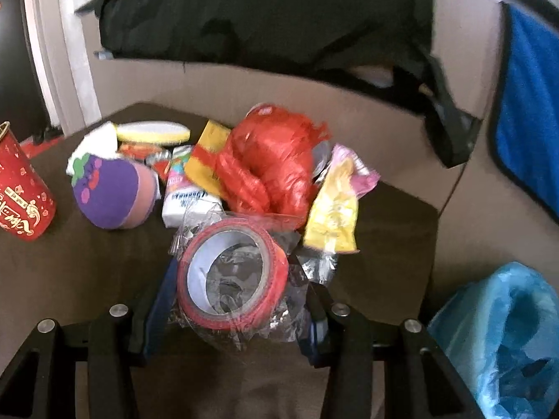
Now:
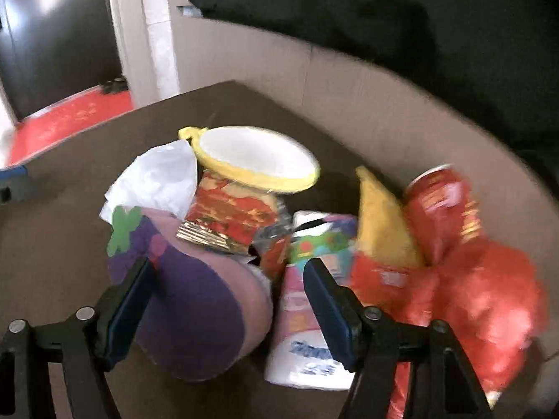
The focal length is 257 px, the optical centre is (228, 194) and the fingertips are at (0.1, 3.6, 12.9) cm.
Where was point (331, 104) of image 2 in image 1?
[204, 98]
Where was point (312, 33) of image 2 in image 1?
[180, 55]
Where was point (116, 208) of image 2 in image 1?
[74, 161]
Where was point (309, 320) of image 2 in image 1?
[180, 184]
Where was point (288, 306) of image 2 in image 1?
[169, 184]
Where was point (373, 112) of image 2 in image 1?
[229, 94]
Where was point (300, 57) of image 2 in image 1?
[179, 73]
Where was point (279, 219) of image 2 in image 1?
[162, 152]
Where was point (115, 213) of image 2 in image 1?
[74, 163]
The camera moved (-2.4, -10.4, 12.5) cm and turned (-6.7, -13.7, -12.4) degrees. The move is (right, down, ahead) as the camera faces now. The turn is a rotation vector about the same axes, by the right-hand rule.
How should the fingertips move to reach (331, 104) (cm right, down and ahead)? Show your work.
Same point in image 1: (204, 98)
Lens distortion: too large to triangulate
Estimated depth: about 25.6 cm
Right of the camera: about 11.3 cm
Down from the camera: about -10.0 cm
From the fingertips = (right, down, depth) - fingertips = (11.3, -10.0, 25.6) - (0.1, 3.6, 12.9) = (11.2, -13.6, 12.7) cm
Between the fingers? no
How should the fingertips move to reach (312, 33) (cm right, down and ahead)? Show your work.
Same point in image 1: (180, 55)
Lens distortion: too large to triangulate
Estimated depth: about 21.4 cm
Right of the camera: about 8.5 cm
Down from the camera: about -16.4 cm
From the fingertips = (right, down, depth) - fingertips = (8.5, -16.4, 21.4) - (0.1, 3.6, 12.9) = (8.4, -20.0, 8.5) cm
Between the fingers? no
